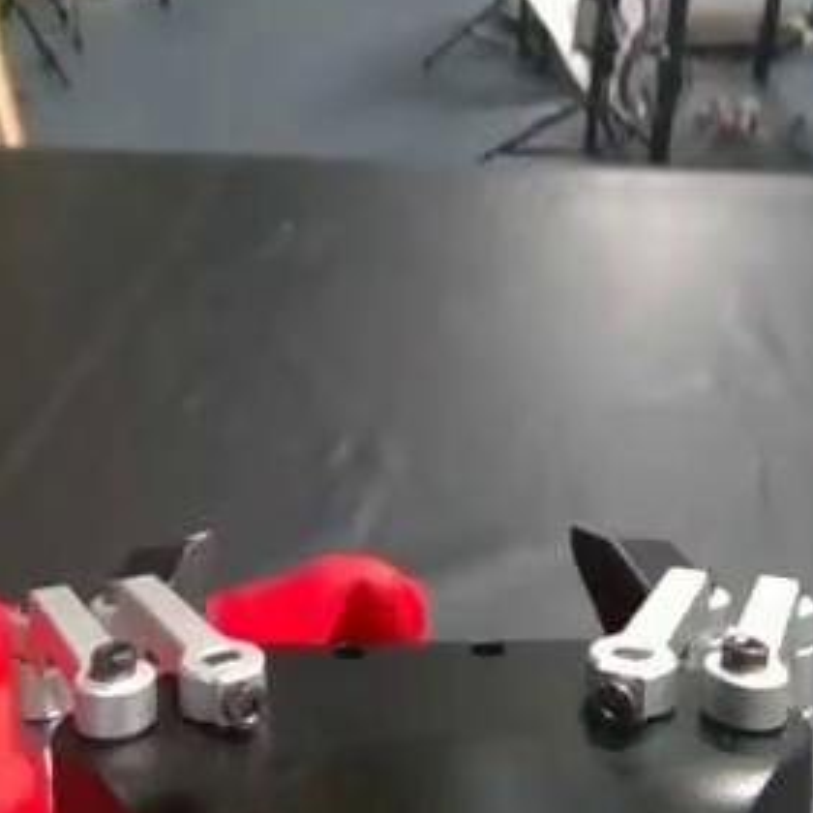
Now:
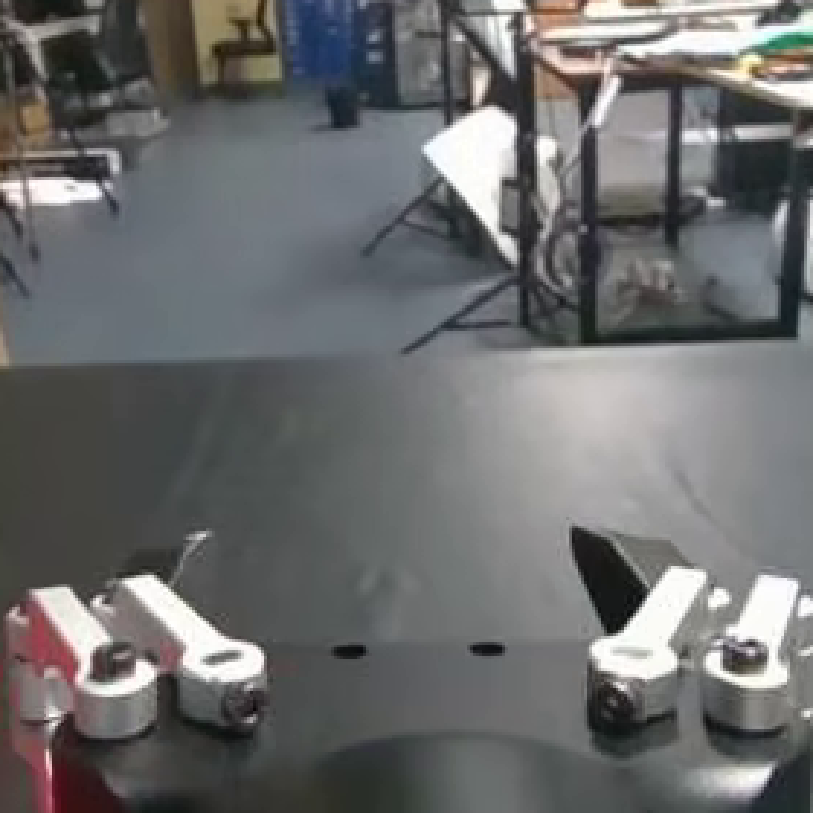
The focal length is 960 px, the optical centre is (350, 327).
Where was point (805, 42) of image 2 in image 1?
out of view
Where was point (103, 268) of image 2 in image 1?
[149, 64]
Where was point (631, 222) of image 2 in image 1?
[718, 51]
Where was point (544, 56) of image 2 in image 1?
out of view
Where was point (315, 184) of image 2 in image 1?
out of view
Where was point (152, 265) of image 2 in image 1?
[200, 64]
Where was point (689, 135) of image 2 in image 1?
out of view
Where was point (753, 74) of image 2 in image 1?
out of view
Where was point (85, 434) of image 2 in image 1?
[34, 230]
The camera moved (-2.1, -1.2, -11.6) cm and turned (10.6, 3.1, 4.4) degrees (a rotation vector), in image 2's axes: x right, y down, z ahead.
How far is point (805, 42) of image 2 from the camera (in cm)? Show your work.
In image 1: out of view, so can't triangulate
Depth by eye: about 168.2 cm
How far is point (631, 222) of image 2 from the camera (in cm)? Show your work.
In image 1: (718, 51)
Lens distortion: small
Corrected for the turn = (718, 51) rotated by (-10.6, -3.1, -4.4) degrees = (633, 215)
Parallax in y = 215 - 222 = -7 px, too small to triangulate
Depth by eye: about 348.5 cm
